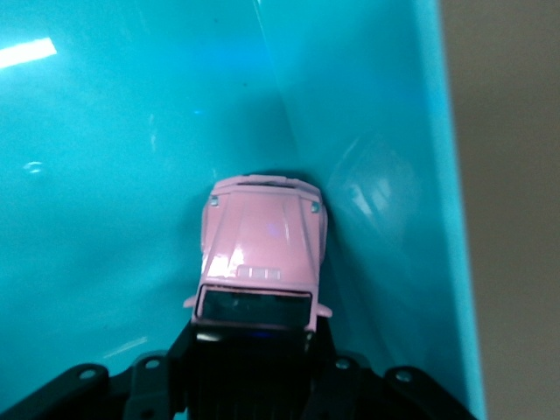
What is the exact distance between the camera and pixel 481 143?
7.36 inches

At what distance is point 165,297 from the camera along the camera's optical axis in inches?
7.17

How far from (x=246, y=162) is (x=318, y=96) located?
0.06 metres

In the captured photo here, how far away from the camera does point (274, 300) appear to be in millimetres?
126

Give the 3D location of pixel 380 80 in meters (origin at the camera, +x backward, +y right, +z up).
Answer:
(-0.090, 0.026, 0.035)

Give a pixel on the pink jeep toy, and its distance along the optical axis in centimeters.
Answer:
(262, 248), 13.1 centimeters

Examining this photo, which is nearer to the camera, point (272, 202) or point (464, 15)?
point (272, 202)

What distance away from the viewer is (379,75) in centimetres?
8.9

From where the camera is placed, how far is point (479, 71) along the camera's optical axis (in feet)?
0.57

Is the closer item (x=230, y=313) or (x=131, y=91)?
(x=230, y=313)

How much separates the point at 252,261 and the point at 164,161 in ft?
0.23

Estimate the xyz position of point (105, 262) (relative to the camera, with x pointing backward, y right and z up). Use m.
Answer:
(-0.171, -0.090, -0.026)

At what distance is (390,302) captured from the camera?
130 mm

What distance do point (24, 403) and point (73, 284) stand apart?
0.272ft

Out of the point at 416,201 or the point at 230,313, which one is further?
the point at 230,313

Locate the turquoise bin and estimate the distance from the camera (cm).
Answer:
(385, 175), 9.7 cm

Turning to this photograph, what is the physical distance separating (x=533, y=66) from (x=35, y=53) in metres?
0.24

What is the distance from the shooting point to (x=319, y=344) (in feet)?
0.43

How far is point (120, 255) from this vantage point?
17.1cm
